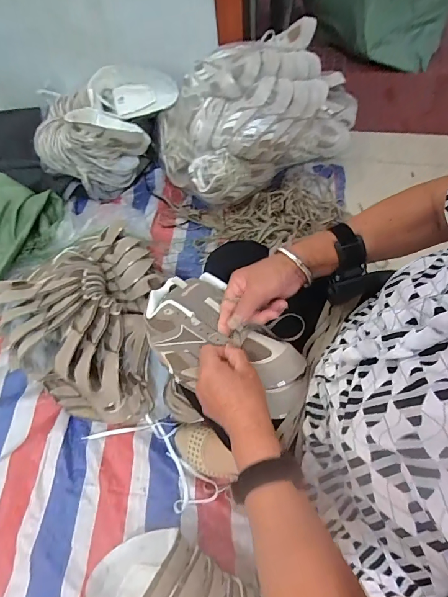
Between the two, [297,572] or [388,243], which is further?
[388,243]

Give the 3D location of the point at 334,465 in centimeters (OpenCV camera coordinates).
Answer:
(11.8, 18.0, 37.7)

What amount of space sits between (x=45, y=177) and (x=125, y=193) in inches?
12.40

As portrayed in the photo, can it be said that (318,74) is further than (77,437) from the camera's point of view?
Yes

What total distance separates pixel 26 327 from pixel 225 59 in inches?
32.83

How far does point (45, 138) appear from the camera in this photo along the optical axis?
1.06 metres

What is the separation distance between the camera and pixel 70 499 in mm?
773

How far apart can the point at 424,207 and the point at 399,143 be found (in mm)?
959

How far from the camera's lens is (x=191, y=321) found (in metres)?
0.46

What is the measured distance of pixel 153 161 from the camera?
118.2cm

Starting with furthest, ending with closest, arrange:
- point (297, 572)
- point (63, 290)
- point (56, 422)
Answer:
1. point (56, 422)
2. point (63, 290)
3. point (297, 572)

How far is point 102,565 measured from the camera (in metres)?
0.71

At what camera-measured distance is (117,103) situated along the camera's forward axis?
1.09 meters

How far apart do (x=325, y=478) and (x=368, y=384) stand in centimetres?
15.0

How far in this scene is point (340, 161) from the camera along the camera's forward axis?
44.92 inches

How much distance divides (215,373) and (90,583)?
2.018 feet

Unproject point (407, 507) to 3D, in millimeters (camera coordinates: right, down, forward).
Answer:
(127, 144, 241)

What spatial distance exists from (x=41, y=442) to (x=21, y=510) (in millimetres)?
137

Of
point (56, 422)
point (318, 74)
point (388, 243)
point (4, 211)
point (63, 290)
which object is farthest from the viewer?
point (4, 211)

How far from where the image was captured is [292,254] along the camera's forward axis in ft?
1.43

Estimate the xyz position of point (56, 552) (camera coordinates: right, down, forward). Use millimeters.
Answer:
(-347, 526, 727)

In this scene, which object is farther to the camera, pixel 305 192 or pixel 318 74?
pixel 305 192

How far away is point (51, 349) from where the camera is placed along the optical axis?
2.457 ft
